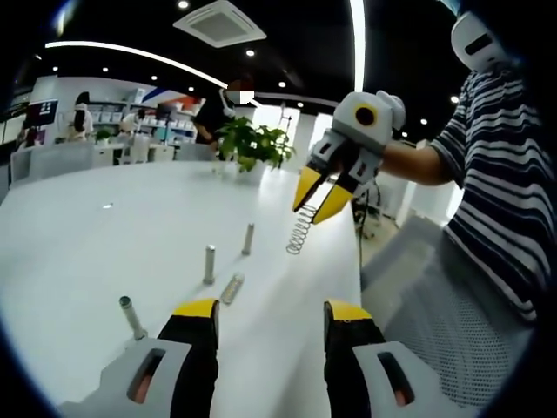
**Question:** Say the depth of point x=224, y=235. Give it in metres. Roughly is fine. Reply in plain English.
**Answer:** In camera coordinates, point x=224, y=235 has a depth of 0.36 metres.

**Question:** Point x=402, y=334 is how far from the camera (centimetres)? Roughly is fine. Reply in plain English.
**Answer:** Point x=402, y=334 appears at a camera distance of 16 centimetres.

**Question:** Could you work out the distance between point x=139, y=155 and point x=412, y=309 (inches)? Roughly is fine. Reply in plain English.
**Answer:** The segment joining point x=139, y=155 and point x=412, y=309 has a length of 117 inches.

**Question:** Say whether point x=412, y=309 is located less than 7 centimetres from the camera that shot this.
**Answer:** no

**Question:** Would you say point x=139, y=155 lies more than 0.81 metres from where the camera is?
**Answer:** yes

